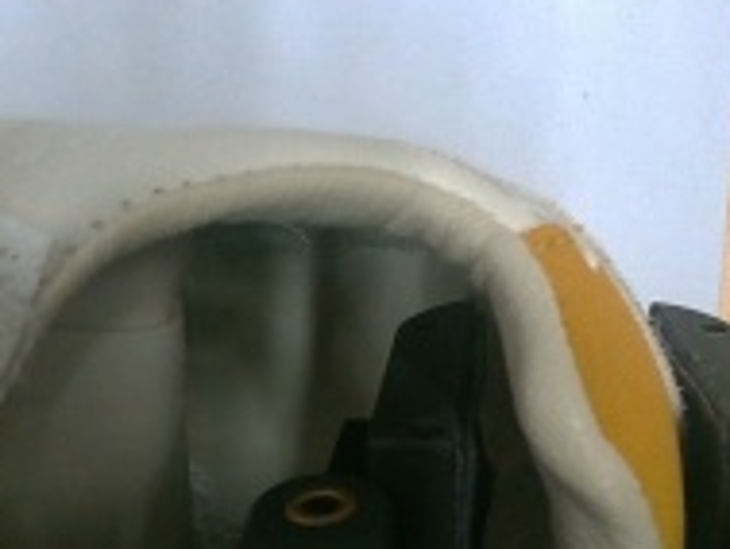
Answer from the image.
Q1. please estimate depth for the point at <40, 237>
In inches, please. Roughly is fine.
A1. 3 inches

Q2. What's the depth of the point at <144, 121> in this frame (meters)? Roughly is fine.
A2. 0.12 meters

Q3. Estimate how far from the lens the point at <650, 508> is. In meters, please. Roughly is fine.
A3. 0.07 meters

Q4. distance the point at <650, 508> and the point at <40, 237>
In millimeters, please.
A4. 59 millimeters

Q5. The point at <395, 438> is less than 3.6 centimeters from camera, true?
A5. nope

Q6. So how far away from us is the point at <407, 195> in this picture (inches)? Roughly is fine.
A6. 3 inches

